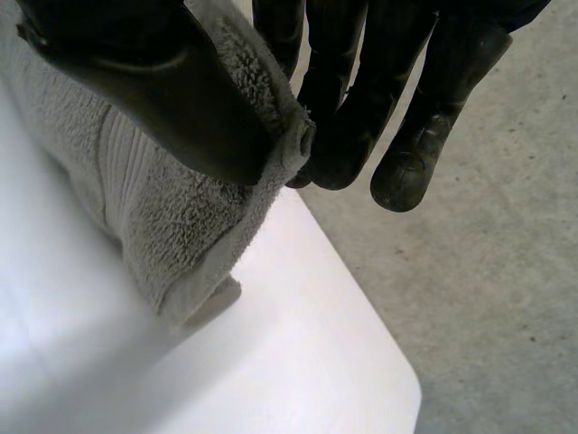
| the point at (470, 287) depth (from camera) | 24.1 in |
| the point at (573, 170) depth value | 20.6 in |
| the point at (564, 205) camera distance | 21.0 in |
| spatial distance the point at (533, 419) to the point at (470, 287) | 9.5 in |
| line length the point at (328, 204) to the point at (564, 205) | 15.1 in |
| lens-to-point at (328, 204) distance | 28.2 in |
